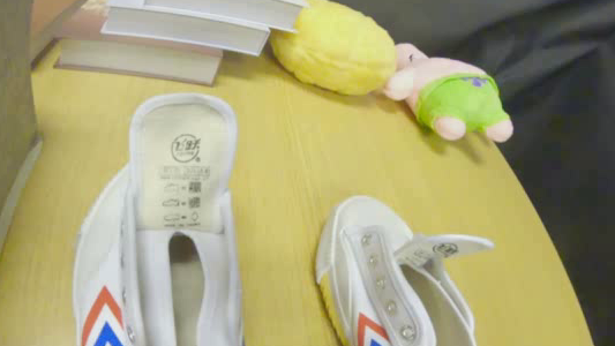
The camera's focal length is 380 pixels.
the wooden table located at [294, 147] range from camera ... 35 centimetres.
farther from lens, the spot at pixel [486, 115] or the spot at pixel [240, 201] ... The spot at pixel [486, 115].
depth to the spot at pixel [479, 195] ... 46 centimetres.
